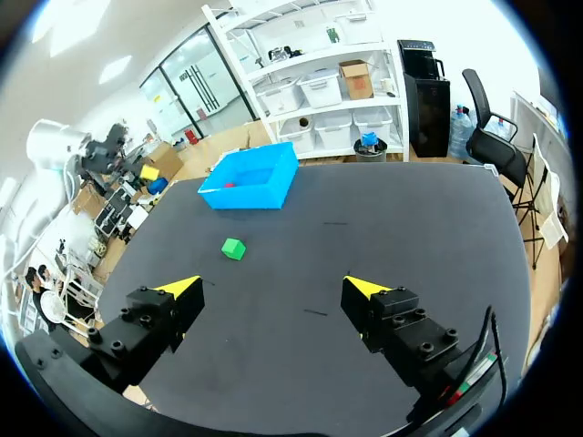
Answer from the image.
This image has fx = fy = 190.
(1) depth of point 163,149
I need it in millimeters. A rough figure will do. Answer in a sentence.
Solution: The photo places point 163,149 at a depth of 3008 mm.
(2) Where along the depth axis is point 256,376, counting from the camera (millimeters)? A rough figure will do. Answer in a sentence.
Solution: The camera's distance to point 256,376 comes out to 202 mm.
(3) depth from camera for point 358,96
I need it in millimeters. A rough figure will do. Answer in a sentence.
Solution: In camera coordinates, point 358,96 has a depth of 1081 mm.
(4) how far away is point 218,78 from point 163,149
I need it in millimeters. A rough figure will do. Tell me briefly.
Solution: Straight-line distance, point 163,149 to point 218,78: 1721 mm.
